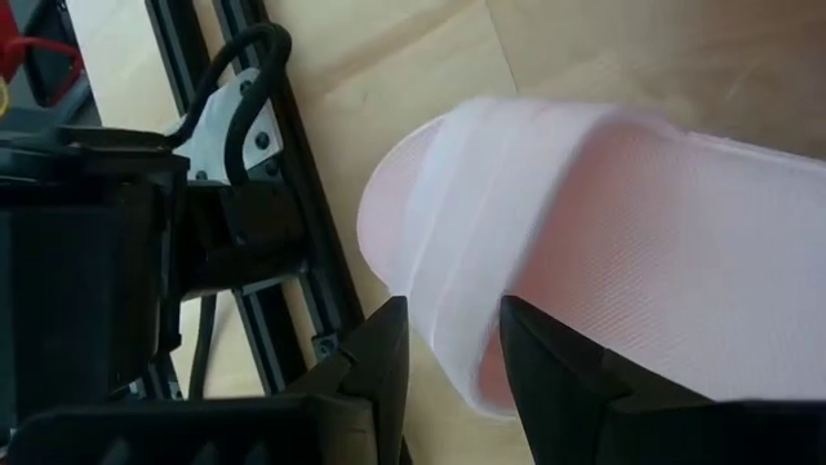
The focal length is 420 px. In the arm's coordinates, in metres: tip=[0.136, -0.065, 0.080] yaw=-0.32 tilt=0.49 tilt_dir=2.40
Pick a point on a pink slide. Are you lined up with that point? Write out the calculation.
Pink slide: at (620, 233)
Going straight down, the gripper lands at: (525, 252)
Error right in the picture ≈ 0.038 m
Error up in the picture ≈ 0.015 m
Picture right, in the arm's axes = (cos(yaw), sin(yaw)) = (cos(-0.32), sin(-0.32)) = (0.949, -0.315)
Picture up, in the arm's axes = (-sin(yaw), cos(yaw)) = (0.315, 0.949)
Move = error right · picture right + error up · picture up = 0.038 · (0.949, -0.315) + 0.015 · (0.315, 0.949) = (0.041, 0.002) m
Target = tip + move = (0.136, -0.065) + (0.041, 0.002) = (0.177, -0.063) m
Length of the move = √(0.041² + 0.002²) = 0.041 m
Lined up (within 0.02 m)? 0.041 ≥ 0.02, so no
